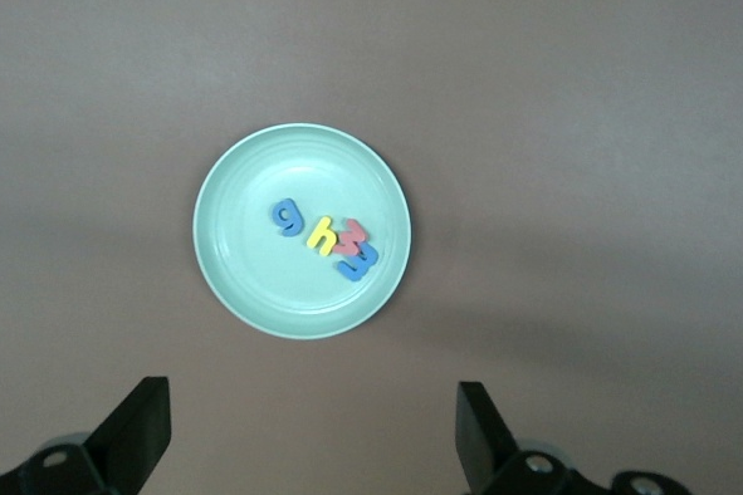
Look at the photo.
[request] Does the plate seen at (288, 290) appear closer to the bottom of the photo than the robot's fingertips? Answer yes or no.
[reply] no
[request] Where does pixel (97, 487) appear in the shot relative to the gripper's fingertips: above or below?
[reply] below
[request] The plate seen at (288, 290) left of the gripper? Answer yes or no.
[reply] yes
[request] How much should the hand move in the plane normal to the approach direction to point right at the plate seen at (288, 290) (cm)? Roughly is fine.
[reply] left: 5 cm / down: 3 cm
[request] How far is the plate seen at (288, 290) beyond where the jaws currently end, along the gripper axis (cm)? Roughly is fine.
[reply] 31 cm
